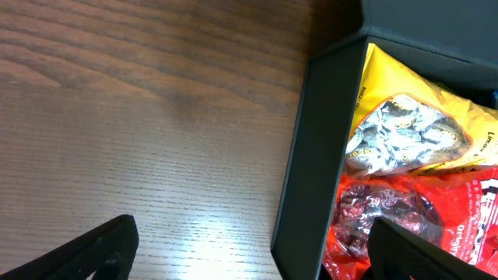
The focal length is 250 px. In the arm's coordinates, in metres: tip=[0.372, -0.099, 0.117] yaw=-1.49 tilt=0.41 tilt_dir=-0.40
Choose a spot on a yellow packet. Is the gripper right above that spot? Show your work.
Yellow packet: pixel (422, 129)
Where the gripper would land: (221, 164)
Gap right in the image: about 0.134 m
Gap up in the image: about 0.034 m
Image right, in the arm's axes = (cos(yaw), sin(yaw)) = (cos(-1.49), sin(-1.49)) = (0.081, -0.997)
Image up, in the arm's axes = (-sin(yaw), cos(yaw)) = (0.997, 0.081)
Move = gap right * image right + gap up * image up = 0.134 * (0.081, -0.997) + 0.034 * (0.997, 0.081) = (0.045, -0.131) m
Goal = tip + move = (0.372, -0.099) + (0.045, -0.131) = (0.417, -0.230) m
Distance to move = sqrt(0.045^2 + (-0.131)^2) = 0.139 m
Lined up (within 0.02 m)? 0.139 >= 0.02, so no
